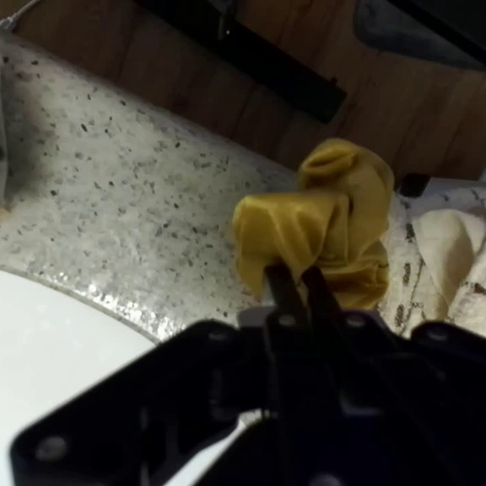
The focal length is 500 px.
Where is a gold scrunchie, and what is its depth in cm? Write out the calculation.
Position in the image: (325, 223)
Edges: (232, 218), (388, 226)
Size in pixels = √((388 - 232)² + (226 - 218)²) = 156 px
True size ≈ 5.2 cm
Depth = focal length · true size / size in pixels = 500 · 5.2 / 156 = 16.7 cm
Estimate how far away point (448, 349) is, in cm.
11.5
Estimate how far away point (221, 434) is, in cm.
12.2
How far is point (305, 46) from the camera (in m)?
1.01
